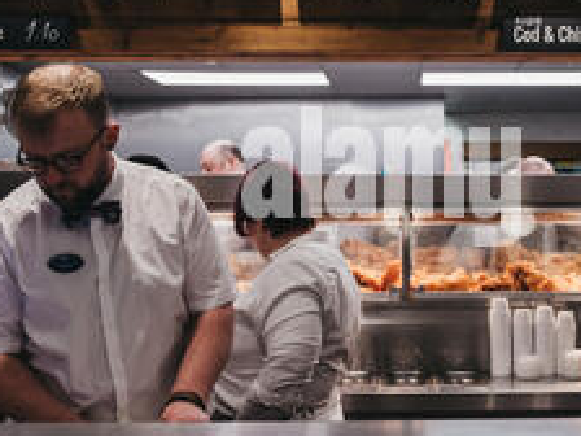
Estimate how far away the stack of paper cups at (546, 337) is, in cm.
384.0
